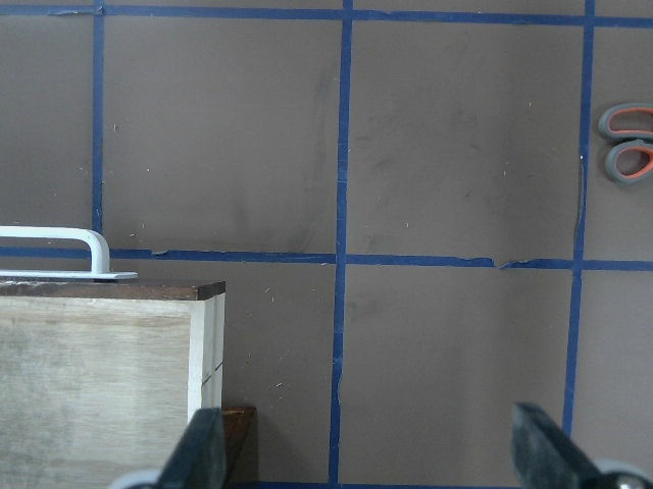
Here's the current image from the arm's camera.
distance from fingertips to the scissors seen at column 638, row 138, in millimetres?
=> 448
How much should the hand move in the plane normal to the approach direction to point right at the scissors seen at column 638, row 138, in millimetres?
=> right 287, up 132
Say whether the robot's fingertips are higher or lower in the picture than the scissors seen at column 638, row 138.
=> lower
